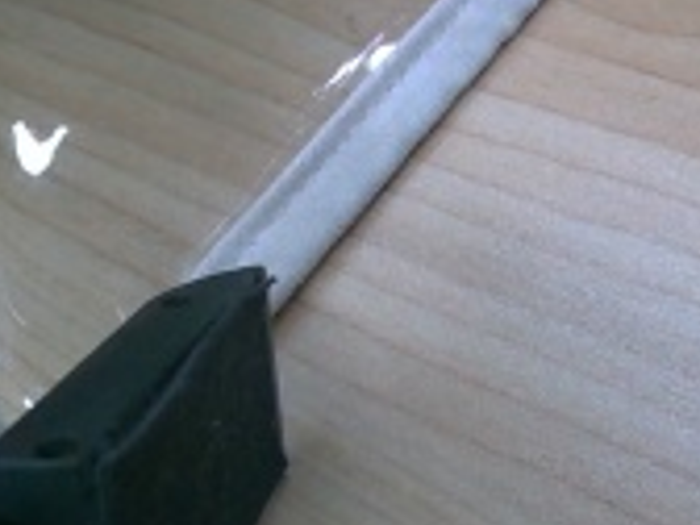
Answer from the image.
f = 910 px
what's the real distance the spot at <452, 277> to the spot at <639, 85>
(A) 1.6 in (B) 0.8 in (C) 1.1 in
A
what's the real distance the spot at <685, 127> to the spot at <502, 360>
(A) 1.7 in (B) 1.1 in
A
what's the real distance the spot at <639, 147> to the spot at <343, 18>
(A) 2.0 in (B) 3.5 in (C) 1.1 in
A
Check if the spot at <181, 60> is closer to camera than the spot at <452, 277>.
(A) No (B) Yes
A
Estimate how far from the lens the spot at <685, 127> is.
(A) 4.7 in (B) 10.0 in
A
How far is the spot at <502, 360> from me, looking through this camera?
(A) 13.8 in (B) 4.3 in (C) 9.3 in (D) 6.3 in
B
